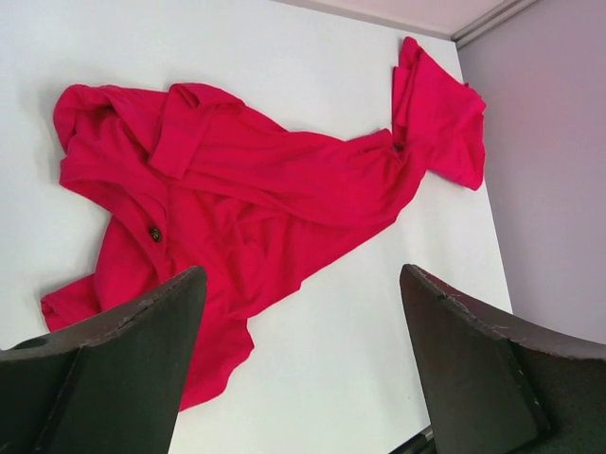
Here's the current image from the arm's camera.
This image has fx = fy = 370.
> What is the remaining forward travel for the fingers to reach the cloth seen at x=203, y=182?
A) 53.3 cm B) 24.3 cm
B
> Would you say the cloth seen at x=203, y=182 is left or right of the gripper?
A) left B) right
A
